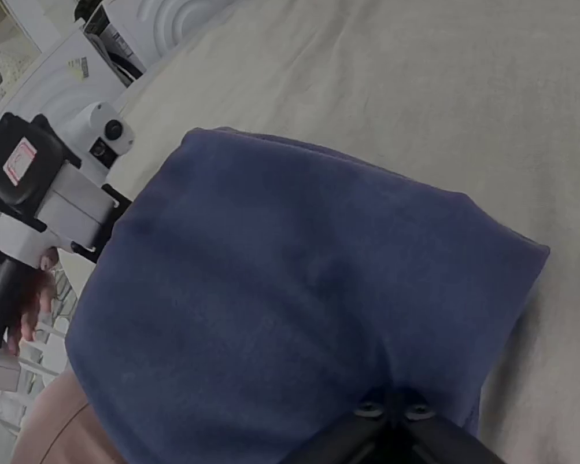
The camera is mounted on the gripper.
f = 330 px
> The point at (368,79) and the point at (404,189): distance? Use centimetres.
~14 cm.
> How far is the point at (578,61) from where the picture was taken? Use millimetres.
~137 mm.
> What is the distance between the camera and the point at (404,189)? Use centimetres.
~13 cm.
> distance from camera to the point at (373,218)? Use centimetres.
~13 cm.
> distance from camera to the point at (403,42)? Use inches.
~9 in.
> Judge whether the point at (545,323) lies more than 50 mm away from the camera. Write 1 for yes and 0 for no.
1
